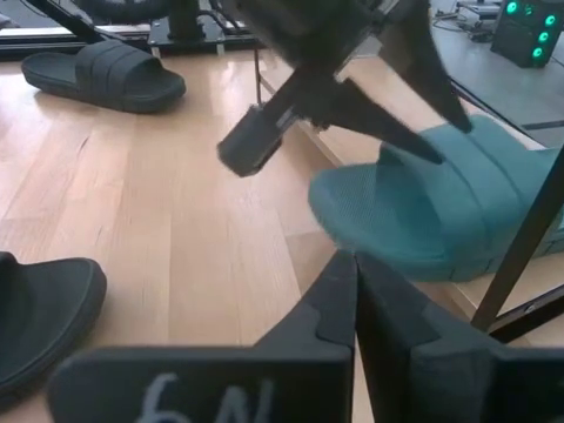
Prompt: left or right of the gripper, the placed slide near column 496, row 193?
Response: Right.

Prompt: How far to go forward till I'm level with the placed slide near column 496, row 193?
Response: 10.4 centimetres.

